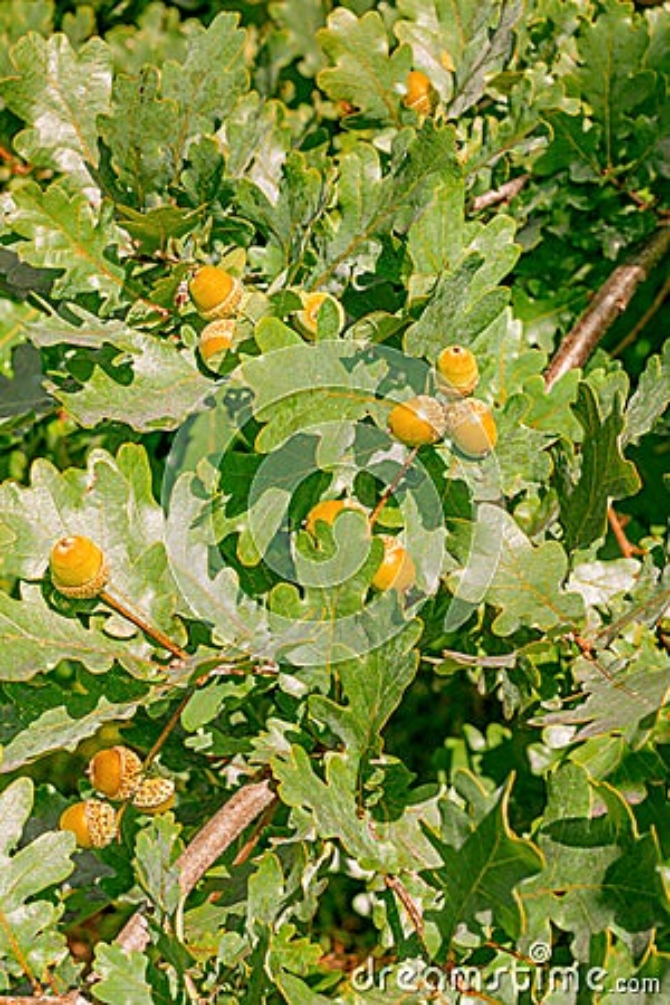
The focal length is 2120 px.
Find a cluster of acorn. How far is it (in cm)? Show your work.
Location: (420, 434)
Edges: (374, 586), (474, 358)
Size in the image = sqrt((474 - 374)**2 + (586 - 358)**2) = 249 px
Physical size ~ 7.7 cm
Distance = focal length * physical size / size in the image = 2120 * 7.7 / 249 = 65.6 cm
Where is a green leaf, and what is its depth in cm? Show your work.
Location: (126, 374)
Edges: (27, 331), (199, 405)
Size in the image = sqrt((199 - 27)**2 + (405 - 331)**2) = 187 px
Physical size ~ 6.0 cm
Distance = focal length * physical size / size in the image = 2120 * 6.0 / 187 = 68.0 cm
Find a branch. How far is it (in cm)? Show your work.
Location: (206, 852)
Edges: (1, 1003), (266, 782)
Size in the image = sqrt((266 - 1)**2 + (1003 - 782)**2) = 345 px
Physical size ~ 11.3 cm
Distance = focal length * physical size / size in the image = 2120 * 11.3 / 345 = 69.4 cm
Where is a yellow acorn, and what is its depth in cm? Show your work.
Location: (79, 566)
Edges: (68, 537), (88, 597)
Size in the image = sqrt((88 - 68)**2 + (597 - 537)**2) = 63 px
Physical size ~ 1.9 cm
Distance = focal length * physical size / size in the image = 2120 * 1.9 / 63 = 63.9 cm
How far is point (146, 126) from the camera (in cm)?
70.9
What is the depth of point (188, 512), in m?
0.68
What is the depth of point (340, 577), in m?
0.64
